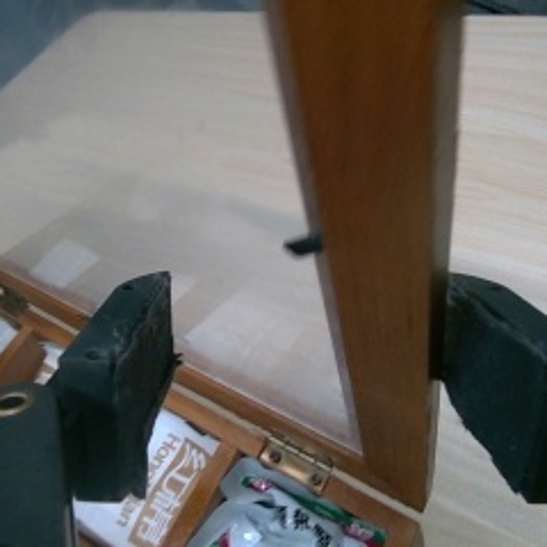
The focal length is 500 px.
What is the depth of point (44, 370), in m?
0.242
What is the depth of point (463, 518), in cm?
18.8
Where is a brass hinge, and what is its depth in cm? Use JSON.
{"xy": [297, 461], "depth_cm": 16.7}
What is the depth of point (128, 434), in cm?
7.3
